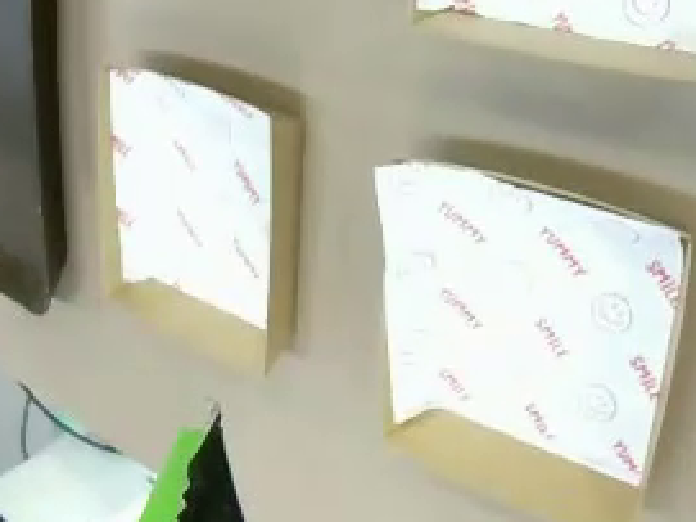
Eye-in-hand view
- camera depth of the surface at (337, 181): 17.5in
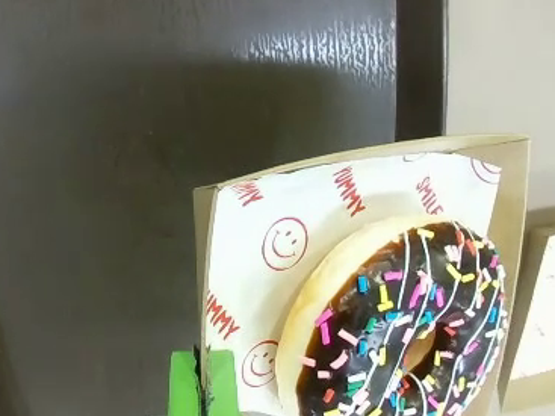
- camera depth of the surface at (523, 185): 7.4in
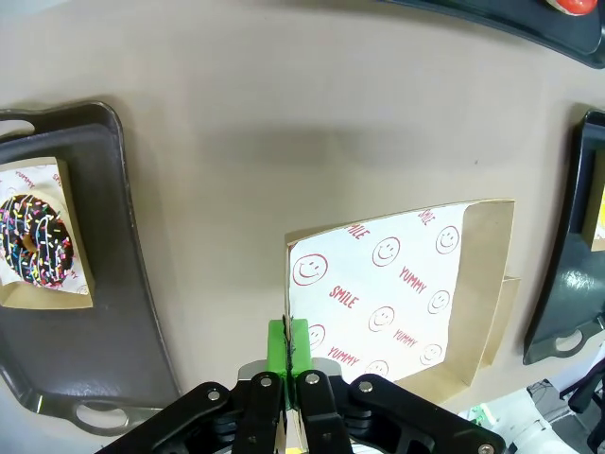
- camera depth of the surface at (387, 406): 3.3in
